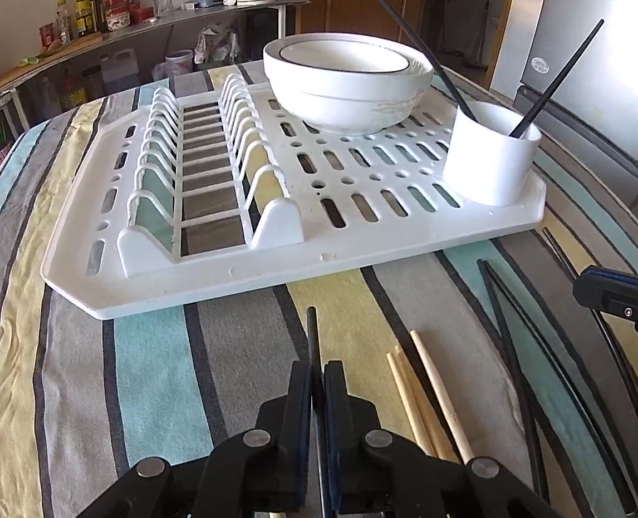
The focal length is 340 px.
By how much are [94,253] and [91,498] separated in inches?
5.84

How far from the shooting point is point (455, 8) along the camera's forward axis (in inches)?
99.95

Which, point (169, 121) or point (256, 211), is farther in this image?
point (169, 121)

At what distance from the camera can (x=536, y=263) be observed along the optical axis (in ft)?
0.710

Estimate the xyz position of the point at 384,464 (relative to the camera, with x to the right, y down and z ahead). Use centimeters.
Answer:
(1.5, 4.7, 6.8)

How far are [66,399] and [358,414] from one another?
156mm

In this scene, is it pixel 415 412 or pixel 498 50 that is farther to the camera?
pixel 498 50

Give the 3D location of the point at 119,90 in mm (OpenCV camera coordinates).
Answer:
(-829, -724, 1136)

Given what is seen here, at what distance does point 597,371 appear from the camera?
0.158m

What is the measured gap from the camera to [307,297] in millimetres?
187

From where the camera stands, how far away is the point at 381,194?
242 mm

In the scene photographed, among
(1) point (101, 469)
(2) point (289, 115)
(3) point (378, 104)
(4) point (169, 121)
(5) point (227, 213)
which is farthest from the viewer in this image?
(2) point (289, 115)

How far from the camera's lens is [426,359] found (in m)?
0.162

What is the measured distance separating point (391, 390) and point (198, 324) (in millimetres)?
105

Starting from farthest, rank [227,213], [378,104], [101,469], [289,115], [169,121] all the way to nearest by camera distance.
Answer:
[289,115] > [169,121] > [378,104] > [227,213] > [101,469]

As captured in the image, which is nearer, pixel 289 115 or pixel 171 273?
pixel 171 273

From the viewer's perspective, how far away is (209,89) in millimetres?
389

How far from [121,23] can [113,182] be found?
4.126 ft

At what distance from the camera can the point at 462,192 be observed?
244 millimetres

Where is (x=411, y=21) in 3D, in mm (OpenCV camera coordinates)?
(503, -1317, 1507)

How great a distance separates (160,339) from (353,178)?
17.6cm

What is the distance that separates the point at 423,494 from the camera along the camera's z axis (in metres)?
0.056

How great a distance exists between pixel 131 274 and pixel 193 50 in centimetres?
155.6
